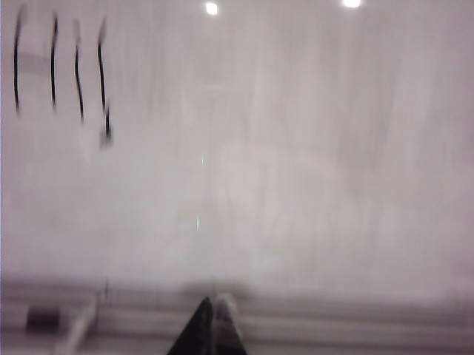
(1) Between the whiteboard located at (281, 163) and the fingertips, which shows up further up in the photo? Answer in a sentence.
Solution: The whiteboard located at (281, 163) is further up in the photo.
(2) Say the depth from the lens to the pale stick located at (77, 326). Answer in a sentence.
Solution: The pale stick located at (77, 326) appears at a camera distance of 38.6cm.
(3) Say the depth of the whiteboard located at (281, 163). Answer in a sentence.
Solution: The whiteboard located at (281, 163) appears at a camera distance of 40.6cm.
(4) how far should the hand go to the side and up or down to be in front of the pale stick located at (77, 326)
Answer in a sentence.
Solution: Pointing the fingers straight at the pale stick located at (77, 326) calls for a shift of 18.1cm to the left and 26.6cm down.
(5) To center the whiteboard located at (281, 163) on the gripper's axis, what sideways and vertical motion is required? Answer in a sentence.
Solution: In the tool frame, pointing the fingers straight at the whiteboard located at (281, 163) calls for a shift of 5.2cm to the right and 11.7cm down.
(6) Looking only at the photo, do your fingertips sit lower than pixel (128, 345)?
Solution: No.
